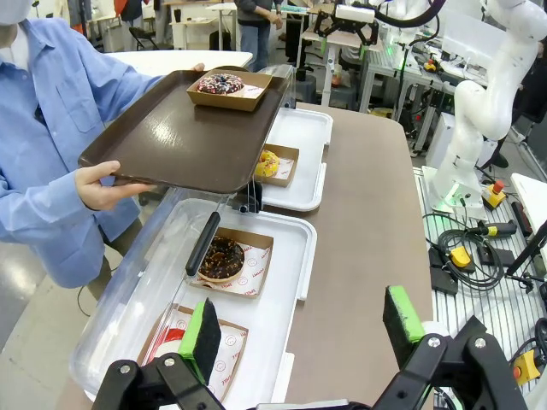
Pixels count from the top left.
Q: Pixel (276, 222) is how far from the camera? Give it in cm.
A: 68.6
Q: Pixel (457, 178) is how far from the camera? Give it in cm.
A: 109.7
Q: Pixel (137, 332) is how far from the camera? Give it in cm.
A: 44.9
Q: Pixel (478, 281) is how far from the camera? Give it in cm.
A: 82.6
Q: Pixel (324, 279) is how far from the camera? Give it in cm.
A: 59.8
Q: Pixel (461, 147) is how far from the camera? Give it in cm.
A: 101.4
